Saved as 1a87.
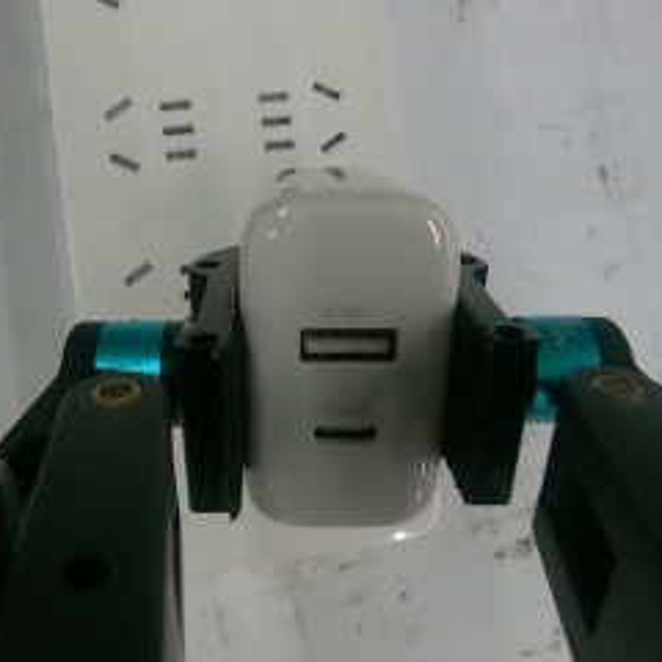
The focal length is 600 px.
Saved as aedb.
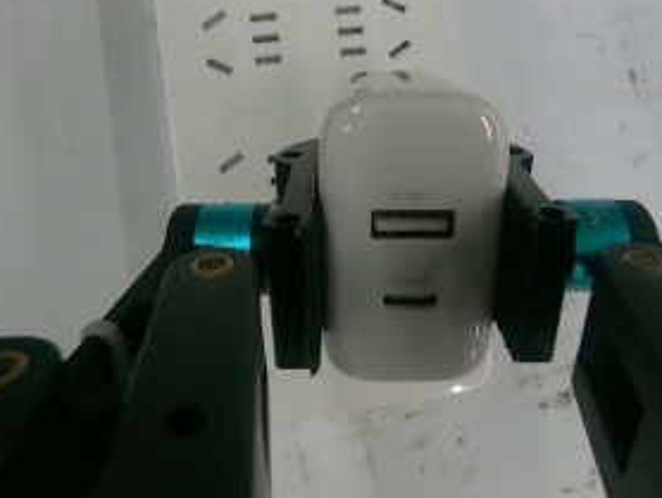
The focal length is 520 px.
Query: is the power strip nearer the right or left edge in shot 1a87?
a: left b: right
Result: a
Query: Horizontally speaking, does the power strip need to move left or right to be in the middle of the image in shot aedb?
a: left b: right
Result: b
